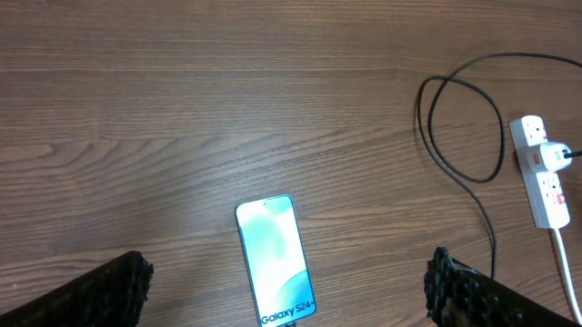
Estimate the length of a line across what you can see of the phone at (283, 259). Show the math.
Real span ≈ 7.3 cm
Opposite edges: (248, 267), (304, 255)
Apparent span = √((304 − 248)² + (267 − 255)²) = 57 px
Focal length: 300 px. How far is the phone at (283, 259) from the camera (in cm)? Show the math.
Depth = focal length × real span / apparent span = 300 × 7.3 / 57 = 38.4 cm
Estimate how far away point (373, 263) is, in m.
0.424
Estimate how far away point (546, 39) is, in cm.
64.1
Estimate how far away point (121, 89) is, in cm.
36.2
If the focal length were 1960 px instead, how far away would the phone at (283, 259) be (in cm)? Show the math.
Depth = focal length × real span / apparent span = 1960 × 7.3 / 57 = 251.0 cm
